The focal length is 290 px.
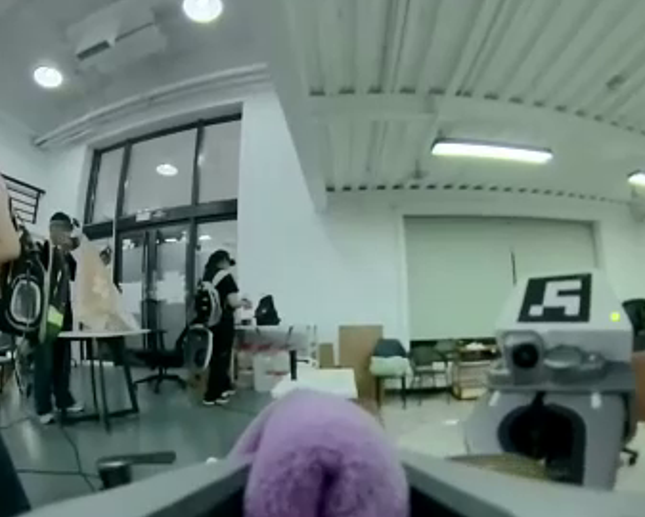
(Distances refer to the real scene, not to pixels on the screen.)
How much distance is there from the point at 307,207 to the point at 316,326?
1732mm

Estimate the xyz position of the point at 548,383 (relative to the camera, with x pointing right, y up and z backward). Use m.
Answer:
(0.145, -0.074, -0.146)

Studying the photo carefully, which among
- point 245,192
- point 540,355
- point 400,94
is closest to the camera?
point 540,355

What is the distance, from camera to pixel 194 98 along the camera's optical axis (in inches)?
184.26

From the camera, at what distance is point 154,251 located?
4.572 metres

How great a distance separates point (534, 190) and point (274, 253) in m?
4.127

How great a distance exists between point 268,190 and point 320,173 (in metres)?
1.350

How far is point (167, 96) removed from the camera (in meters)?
4.471

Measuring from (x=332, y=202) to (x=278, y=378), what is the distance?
101.49 inches

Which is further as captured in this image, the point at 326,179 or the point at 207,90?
the point at 207,90

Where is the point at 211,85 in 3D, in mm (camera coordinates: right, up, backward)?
(-1815, 2968, -4441)

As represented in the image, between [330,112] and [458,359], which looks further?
[458,359]

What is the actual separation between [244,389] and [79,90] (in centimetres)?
624.3

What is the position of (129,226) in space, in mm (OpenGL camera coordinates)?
(-3464, 670, -4664)

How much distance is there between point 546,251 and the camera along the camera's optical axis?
407.1 cm

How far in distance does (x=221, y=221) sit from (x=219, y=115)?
1.988 meters

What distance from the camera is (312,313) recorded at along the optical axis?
396.3cm

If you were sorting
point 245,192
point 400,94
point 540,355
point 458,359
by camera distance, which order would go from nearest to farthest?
1. point 540,355
2. point 400,94
3. point 458,359
4. point 245,192

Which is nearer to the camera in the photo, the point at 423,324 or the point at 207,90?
the point at 423,324

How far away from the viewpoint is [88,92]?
14.587 feet

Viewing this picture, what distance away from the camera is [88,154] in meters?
4.857

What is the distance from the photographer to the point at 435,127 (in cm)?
253.1

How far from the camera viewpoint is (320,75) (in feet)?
6.854
